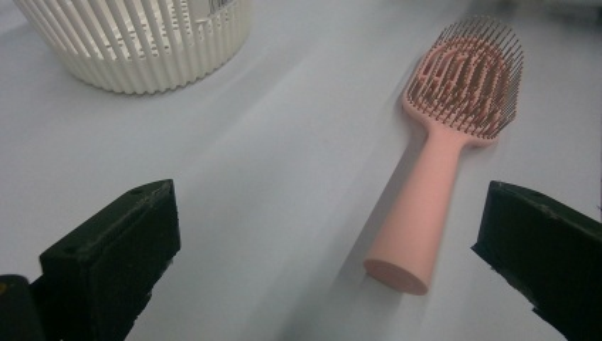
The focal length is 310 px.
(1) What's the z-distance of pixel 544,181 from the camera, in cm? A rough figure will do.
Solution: The depth is 20cm.
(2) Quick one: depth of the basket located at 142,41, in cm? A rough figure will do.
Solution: Roughly 18cm.
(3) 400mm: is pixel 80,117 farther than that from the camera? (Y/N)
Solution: N
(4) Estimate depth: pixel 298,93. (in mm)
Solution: Maybe 231mm.
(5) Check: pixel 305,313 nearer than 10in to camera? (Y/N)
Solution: Y
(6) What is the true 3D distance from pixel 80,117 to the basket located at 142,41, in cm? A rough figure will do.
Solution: Roughly 7cm in a straight line.
